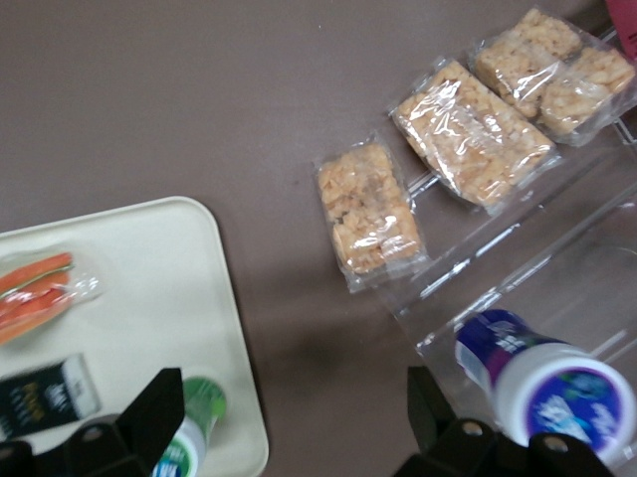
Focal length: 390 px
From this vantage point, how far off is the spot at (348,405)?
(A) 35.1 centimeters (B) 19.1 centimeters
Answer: A
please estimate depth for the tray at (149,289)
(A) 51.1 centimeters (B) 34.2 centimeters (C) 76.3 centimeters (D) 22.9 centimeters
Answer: B
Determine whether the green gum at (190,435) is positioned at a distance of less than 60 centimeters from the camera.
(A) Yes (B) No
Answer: A
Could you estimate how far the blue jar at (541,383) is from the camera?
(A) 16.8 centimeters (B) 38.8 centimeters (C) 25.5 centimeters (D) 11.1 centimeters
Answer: A
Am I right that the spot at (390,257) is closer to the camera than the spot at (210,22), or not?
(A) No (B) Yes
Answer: B
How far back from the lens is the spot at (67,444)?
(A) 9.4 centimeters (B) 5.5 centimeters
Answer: A
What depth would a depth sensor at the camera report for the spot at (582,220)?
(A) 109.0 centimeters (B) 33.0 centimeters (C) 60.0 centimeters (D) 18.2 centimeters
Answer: B
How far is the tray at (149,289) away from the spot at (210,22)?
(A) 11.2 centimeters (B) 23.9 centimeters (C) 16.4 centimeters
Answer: B
